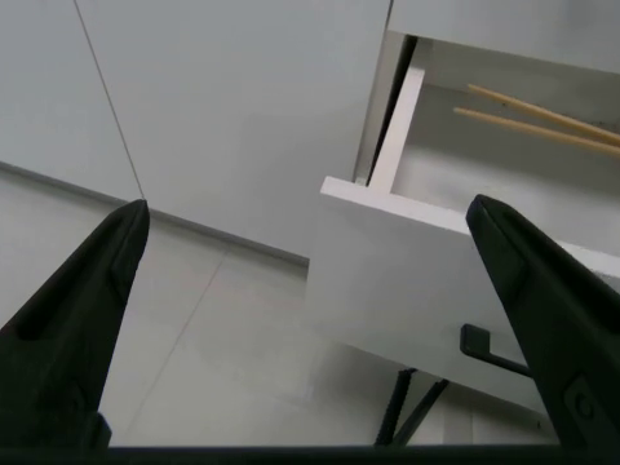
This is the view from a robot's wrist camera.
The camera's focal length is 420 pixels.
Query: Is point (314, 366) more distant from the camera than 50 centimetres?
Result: yes
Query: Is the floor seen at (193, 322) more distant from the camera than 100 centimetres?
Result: no
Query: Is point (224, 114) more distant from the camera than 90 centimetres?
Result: no
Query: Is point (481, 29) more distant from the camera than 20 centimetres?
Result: yes
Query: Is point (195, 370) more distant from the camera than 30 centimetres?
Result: yes
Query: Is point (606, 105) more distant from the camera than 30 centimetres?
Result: yes
